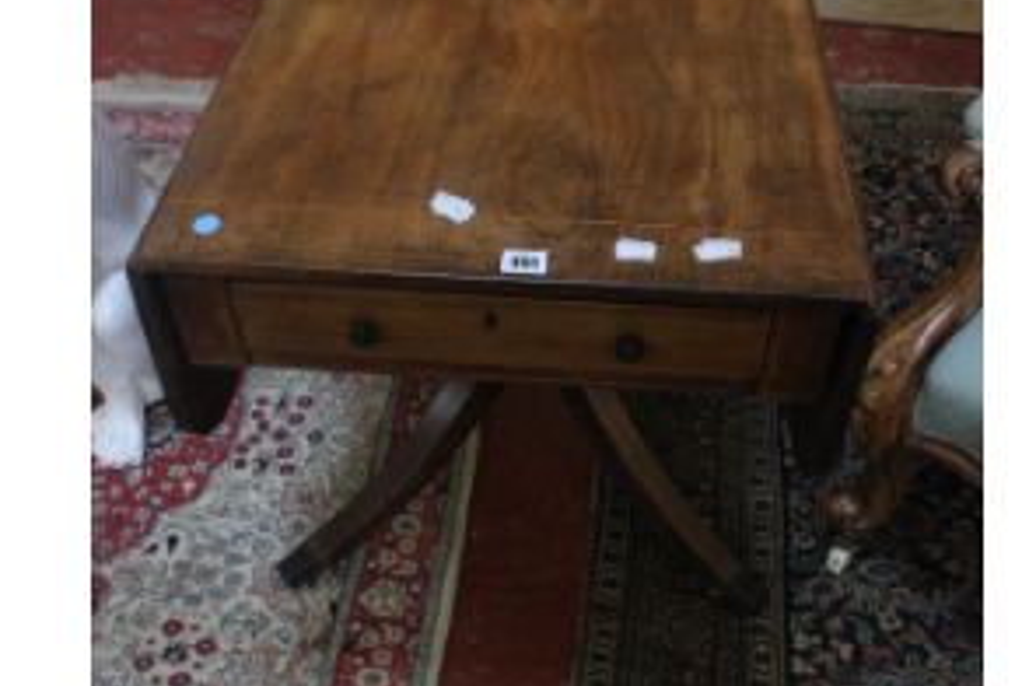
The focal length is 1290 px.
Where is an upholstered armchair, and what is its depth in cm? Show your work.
Pixel: (922, 376)
Opposite edges: (876, 526), (981, 99)
Span in the image = sqrt((981 - 876)^2 + (526 - 99)^2) = 440 px
Actual span ≈ 43.1 cm
Depth = focal length * actual span / span in the image = 1290 * 43.1 / 440 = 126.4 cm
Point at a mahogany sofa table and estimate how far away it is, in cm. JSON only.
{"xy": [523, 145], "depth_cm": 109.5}
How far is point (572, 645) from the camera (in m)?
1.408
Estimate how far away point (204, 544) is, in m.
1.510
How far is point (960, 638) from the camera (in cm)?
142.4
